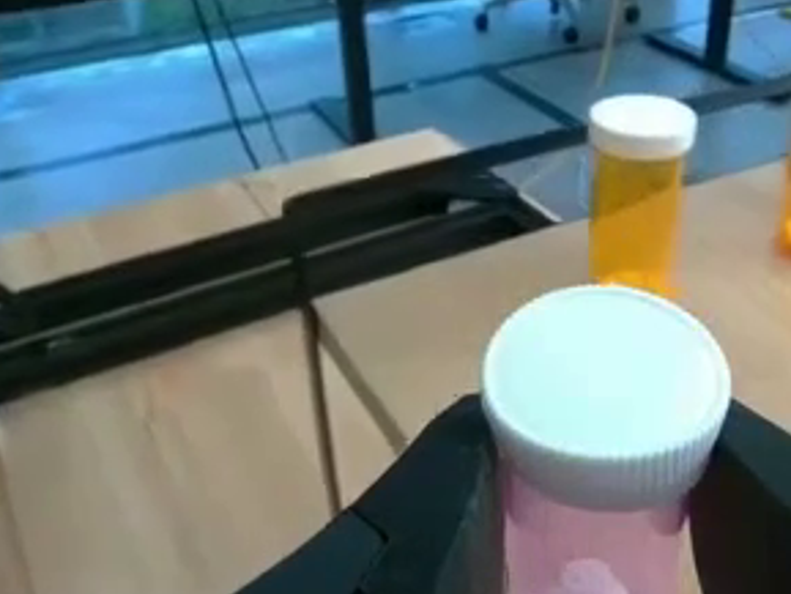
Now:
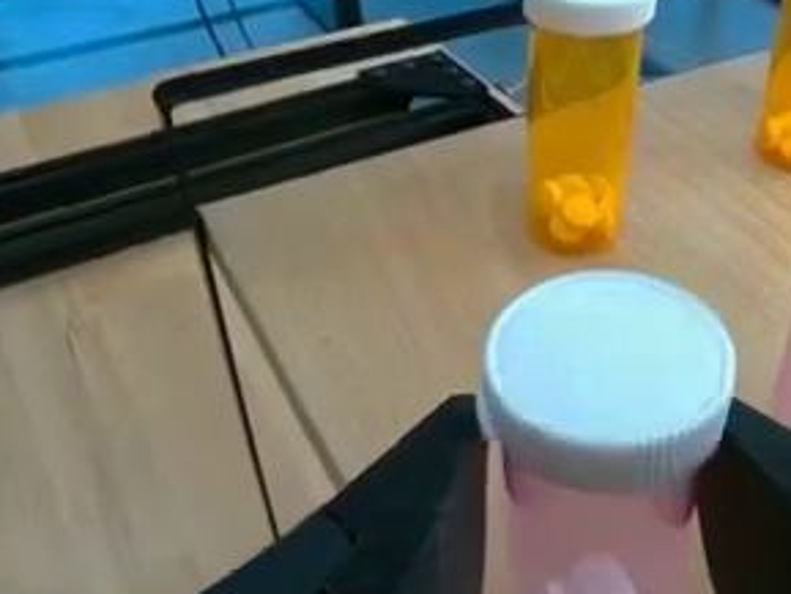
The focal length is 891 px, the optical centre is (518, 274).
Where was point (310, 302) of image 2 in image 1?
[416, 378]
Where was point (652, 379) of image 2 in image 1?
moved
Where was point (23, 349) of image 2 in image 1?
[106, 433]
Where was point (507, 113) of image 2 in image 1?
[546, 217]
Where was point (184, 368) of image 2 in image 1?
[254, 449]
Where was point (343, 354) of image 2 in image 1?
hidden
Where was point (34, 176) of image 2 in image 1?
[109, 276]
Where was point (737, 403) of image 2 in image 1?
on the gripper
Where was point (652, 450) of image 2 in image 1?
moved
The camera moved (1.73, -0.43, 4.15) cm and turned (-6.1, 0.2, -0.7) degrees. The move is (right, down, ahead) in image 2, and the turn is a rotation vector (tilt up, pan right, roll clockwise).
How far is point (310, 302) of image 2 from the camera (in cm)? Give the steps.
In image 1: (416, 378)
Lens distortion: small
Corrected for the turn = (416, 378) rotated by (6.1, -0.2, 0.7) degrees = (413, 281)
Parallax in x = 413 - 310 = 103 px
Pixels from centre = 413 - 518 = -105 px
Depth = (focal length * move right - pixels from centre * move ahead) / parallax = (891 * 1.73 - (-105) * 4.15) / 103 = (1541.43 - (-435.75)) / 103 = 1977.18 / 103 = 19.2 cm
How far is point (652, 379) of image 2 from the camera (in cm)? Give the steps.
In image 1: it moved, so can't triangulate
Estimated depth ~ 9.1 cm
